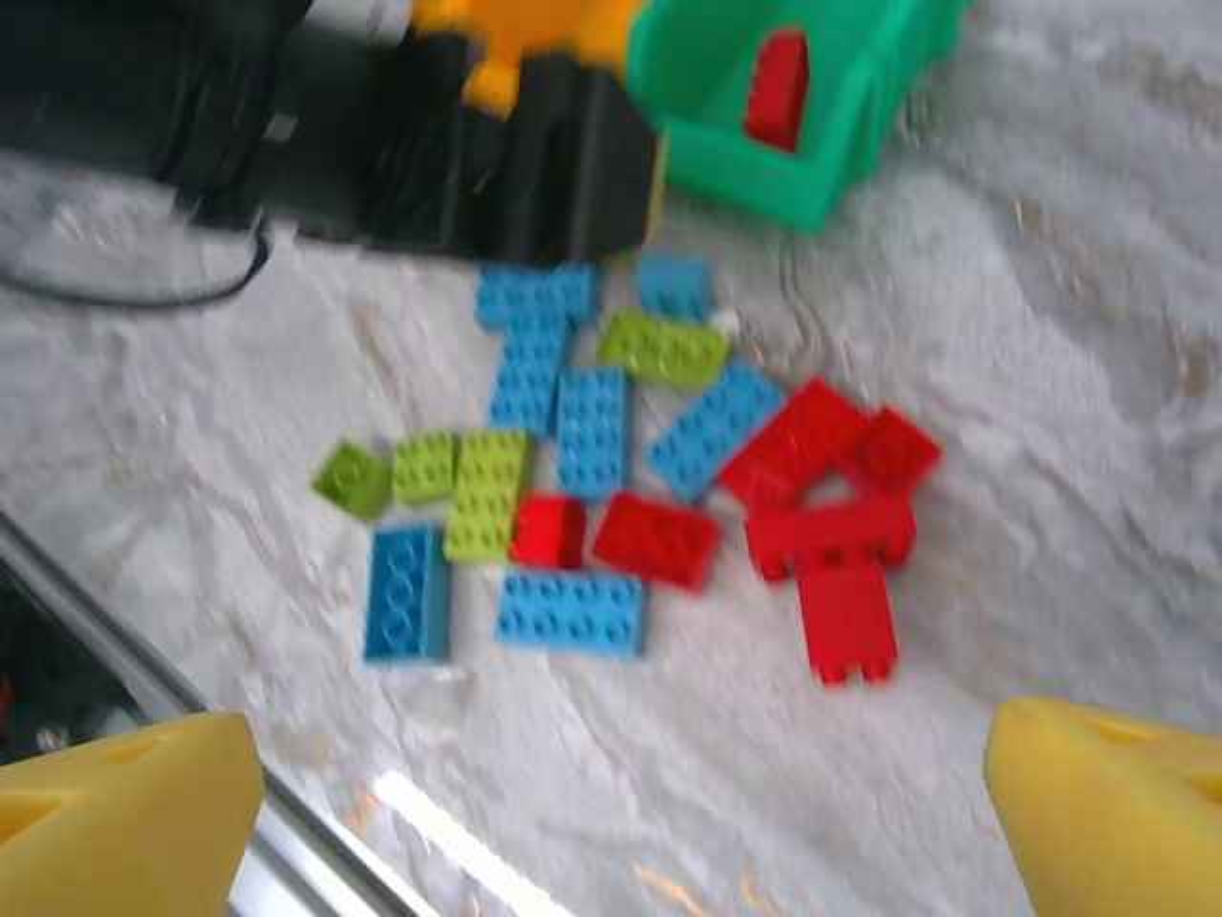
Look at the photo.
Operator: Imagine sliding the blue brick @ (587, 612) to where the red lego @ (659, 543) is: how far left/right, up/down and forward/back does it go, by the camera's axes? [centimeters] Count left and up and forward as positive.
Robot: -3.1, +2.9, +0.0
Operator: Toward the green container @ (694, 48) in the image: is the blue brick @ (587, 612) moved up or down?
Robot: up
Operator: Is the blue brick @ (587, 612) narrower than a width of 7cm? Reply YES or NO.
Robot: YES
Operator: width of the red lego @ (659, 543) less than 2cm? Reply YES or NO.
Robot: NO
